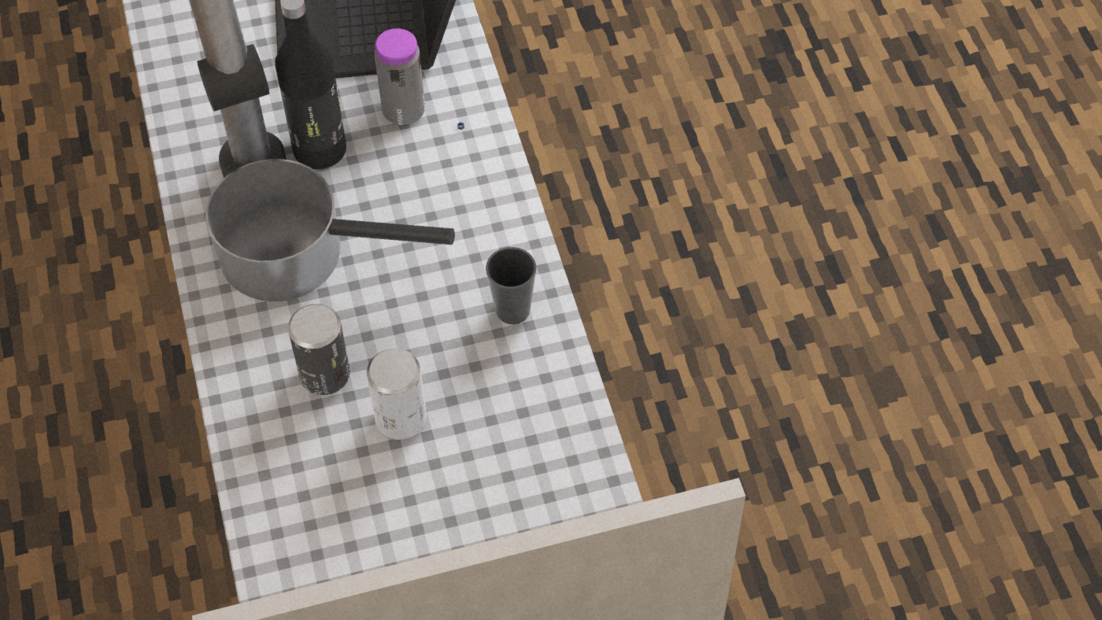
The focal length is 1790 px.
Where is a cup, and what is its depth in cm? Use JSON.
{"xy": [512, 283], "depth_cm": 237.7}
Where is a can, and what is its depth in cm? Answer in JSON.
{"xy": [319, 348], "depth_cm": 222.2}
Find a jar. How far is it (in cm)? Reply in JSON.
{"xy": [399, 76], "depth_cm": 247.0}
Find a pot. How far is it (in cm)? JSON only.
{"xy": [288, 230], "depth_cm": 245.9}
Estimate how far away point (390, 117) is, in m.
2.55
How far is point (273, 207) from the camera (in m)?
2.48
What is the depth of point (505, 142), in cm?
254.5
